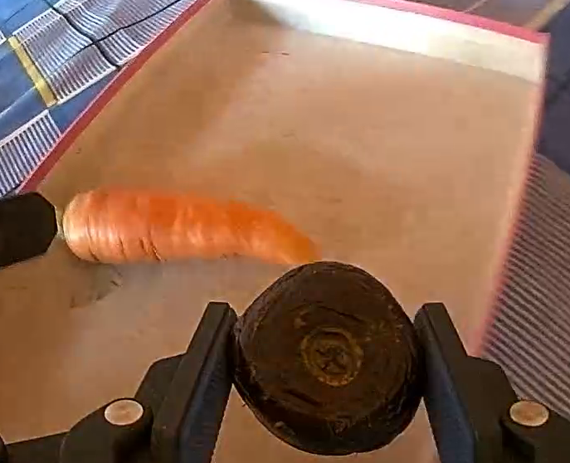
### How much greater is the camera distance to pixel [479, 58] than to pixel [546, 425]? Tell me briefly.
The additional distance from the camera to pixel [479, 58], beyond pixel [546, 425], is 16.0 cm.

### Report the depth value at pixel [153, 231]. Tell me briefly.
From where the picture was taken, pixel [153, 231] is about 18.5 cm away.

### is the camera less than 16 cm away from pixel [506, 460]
Yep

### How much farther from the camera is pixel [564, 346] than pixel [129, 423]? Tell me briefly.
Pixel [564, 346] sits deeper in the scene than pixel [129, 423], by 8.4 cm.

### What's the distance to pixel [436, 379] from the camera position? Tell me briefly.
The range from the camera to pixel [436, 379] is 9.2 cm.

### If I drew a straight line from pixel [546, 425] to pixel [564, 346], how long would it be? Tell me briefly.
Measured in 3D, the distance from pixel [546, 425] to pixel [564, 346] is 10.8 cm.

